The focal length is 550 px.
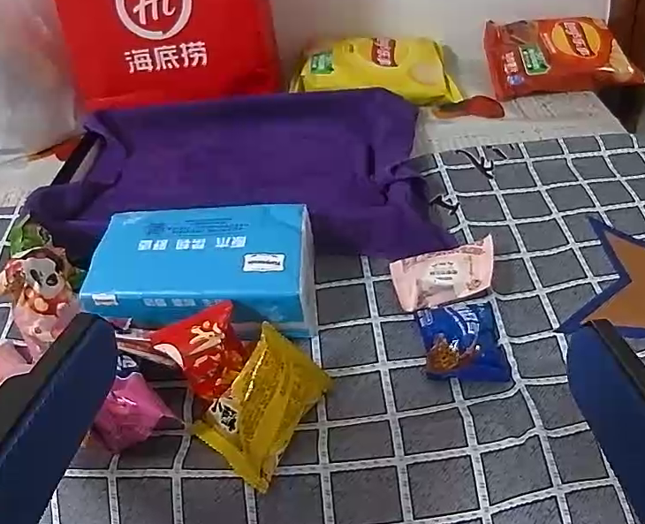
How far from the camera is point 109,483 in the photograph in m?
0.295

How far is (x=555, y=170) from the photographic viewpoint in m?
0.474

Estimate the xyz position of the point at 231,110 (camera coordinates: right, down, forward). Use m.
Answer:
(-0.100, -0.161, 0.569)

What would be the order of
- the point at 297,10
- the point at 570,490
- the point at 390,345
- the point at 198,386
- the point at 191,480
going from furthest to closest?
1. the point at 297,10
2. the point at 390,345
3. the point at 198,386
4. the point at 191,480
5. the point at 570,490

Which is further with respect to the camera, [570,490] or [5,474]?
[570,490]

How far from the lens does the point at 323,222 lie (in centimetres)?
41.5

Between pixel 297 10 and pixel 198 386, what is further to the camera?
pixel 297 10

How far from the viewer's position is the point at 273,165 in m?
0.524

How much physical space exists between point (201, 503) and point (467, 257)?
0.796ft

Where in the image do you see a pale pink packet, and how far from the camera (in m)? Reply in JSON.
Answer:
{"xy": [441, 275], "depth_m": 0.375}

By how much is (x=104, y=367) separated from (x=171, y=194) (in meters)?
0.420

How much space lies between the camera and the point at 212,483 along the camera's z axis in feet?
0.965

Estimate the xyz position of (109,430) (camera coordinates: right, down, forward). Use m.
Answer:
(-0.124, 0.103, 0.296)

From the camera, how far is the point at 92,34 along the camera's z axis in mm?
522

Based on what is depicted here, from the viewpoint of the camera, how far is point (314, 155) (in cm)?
52.5

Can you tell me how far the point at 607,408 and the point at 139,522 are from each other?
280 millimetres

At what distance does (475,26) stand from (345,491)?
58.2 centimetres

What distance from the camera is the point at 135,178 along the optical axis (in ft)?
1.745
